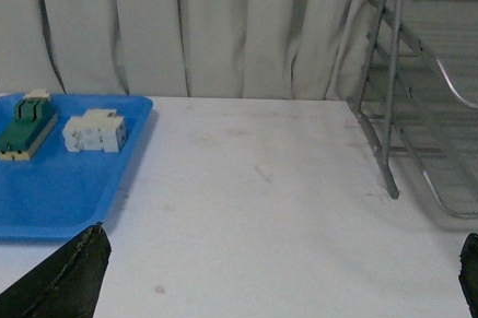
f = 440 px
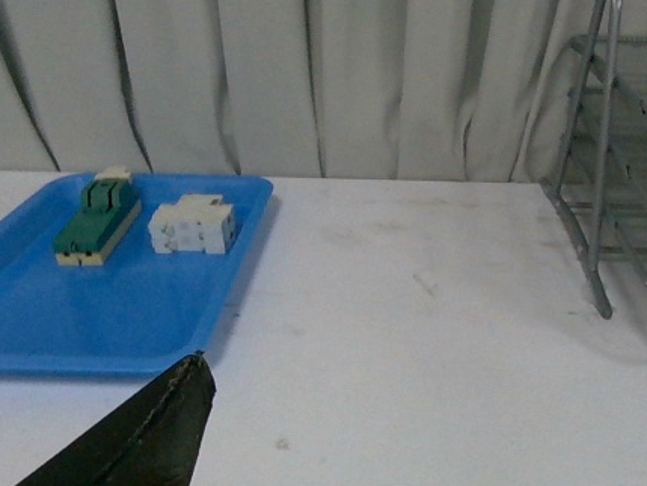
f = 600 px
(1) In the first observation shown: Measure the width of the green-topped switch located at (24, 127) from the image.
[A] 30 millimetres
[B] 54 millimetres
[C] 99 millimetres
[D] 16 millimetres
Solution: B
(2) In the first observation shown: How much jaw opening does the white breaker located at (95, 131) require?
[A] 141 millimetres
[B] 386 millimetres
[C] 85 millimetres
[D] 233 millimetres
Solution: C
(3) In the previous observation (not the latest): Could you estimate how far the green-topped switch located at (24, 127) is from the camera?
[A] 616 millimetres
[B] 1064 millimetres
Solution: A
